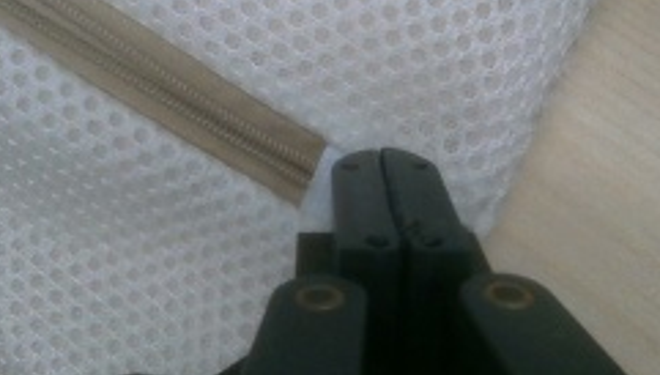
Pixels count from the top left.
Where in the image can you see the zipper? (x=61, y=20)
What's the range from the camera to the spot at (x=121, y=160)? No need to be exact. ~98 mm.
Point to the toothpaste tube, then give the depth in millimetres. Not in the image.
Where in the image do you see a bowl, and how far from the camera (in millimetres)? Not found.
